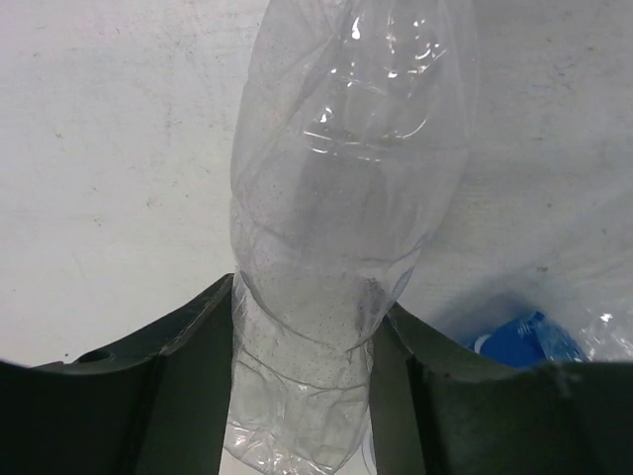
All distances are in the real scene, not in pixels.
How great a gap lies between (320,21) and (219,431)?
0.438ft

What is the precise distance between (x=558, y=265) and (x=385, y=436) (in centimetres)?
11.0

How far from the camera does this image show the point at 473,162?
14.6 centimetres

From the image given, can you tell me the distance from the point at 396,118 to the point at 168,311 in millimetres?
169

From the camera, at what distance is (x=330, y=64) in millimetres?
134

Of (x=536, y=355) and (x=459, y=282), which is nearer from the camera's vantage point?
(x=536, y=355)

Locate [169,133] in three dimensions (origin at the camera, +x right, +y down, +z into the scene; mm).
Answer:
(-65, -49, 173)

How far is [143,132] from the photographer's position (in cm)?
17.6

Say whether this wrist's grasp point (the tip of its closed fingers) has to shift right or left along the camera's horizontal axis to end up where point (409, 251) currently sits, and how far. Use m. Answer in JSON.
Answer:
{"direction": "right", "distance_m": 0.045}

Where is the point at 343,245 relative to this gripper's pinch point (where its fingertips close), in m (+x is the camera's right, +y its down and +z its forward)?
(0.016, -0.016, 0.000)

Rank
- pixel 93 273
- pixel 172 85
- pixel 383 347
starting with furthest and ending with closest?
pixel 93 273 → pixel 172 85 → pixel 383 347

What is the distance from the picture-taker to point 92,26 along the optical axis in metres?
0.159

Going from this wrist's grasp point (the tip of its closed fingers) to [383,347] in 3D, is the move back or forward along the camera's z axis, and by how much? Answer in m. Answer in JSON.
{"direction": "back", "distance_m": 0.054}

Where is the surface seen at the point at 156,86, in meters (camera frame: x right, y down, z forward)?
(-0.067, -0.066, 0.164)

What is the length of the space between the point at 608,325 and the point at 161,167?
0.210m

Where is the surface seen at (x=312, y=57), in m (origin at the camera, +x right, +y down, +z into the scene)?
(-0.001, -0.064, 0.135)

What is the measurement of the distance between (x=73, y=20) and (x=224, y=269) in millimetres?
126

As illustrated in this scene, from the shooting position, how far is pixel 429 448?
6.3 centimetres

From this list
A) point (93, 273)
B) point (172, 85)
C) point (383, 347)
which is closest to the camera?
point (383, 347)

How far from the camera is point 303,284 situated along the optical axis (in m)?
0.146

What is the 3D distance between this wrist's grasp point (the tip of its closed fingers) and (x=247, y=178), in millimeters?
50

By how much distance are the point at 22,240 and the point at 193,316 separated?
197mm

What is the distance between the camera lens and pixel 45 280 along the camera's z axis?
0.801ft

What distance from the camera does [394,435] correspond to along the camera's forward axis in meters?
0.082

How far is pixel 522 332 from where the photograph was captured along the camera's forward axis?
14.3 cm

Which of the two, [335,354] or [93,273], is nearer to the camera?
[335,354]

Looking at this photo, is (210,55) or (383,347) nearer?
(383,347)
